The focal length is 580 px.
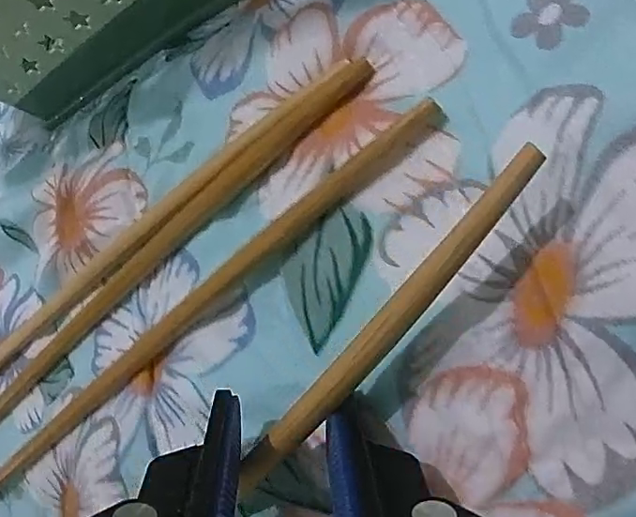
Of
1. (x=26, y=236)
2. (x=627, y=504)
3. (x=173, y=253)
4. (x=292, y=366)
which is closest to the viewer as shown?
(x=627, y=504)

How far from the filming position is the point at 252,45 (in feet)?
0.530

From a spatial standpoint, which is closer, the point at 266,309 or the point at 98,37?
the point at 266,309

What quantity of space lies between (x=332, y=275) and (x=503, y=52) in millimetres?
63

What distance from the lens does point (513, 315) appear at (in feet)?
0.345

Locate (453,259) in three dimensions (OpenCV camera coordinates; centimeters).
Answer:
(2.5, 0.0, 10.5)

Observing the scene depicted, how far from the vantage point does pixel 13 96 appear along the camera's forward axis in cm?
22.1

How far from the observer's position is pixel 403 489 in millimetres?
88

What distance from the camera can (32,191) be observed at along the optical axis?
21.0 centimetres

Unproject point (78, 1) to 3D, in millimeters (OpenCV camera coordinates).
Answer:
(-82, -91, 175)

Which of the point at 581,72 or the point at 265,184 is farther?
the point at 265,184

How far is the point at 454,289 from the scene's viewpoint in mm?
113

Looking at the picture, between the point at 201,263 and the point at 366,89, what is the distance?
6.5 cm

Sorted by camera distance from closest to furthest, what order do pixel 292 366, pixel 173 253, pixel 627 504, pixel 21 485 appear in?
pixel 627 504, pixel 292 366, pixel 173 253, pixel 21 485

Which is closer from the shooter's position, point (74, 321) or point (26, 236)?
point (74, 321)

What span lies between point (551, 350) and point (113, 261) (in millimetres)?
136

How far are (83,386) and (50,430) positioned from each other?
0.91 inches

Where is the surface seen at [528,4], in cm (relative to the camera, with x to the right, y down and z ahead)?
(4.8, -5.6, 11.4)

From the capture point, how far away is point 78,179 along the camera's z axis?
7.56 inches

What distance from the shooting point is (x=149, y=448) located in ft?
0.498

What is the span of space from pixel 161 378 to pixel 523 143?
0.112m

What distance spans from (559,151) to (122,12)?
0.510 ft

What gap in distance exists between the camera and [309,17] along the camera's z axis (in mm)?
152
